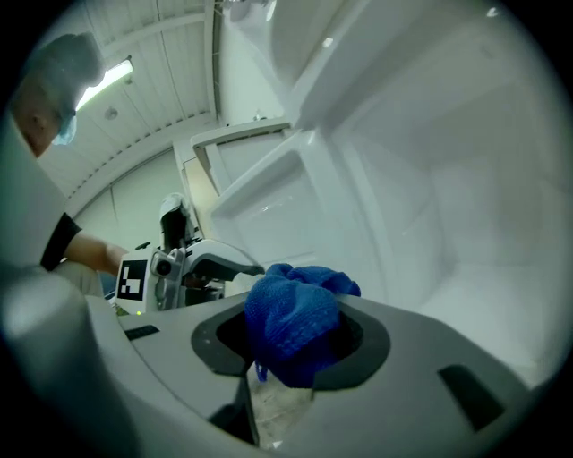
Question: What's the depth of the spot at pixel x=294, y=248 in this frame, in cm? Answer in JSON.
Answer: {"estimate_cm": 25}

Question: From where this photo was taken, how far away is the spot at pixel x=167, y=234, in cm? Answer in JSON.
Answer: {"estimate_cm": 117}

Question: Say the depth of the spot at pixel x=352, y=190. In cm, please. Answer in JSON.
Answer: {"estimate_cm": 15}

Question: If I'm looking through this camera, how far away is the spot at pixel x=254, y=185, in cm? Answer in JSON.
Answer: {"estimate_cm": 22}

Question: Compute the depth of the spot at pixel x=268, y=197 in camera coordinates. In cm, please. Answer in JSON.
Answer: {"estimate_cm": 24}

Question: How far is the spot at pixel x=383, y=255 from where the picture was taken, in cm? Answer in JSON.
Answer: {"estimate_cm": 14}

Question: Give me the range from the camera to the spot at pixel x=323, y=225. In cm, please. Answer in JSON.
Answer: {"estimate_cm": 20}

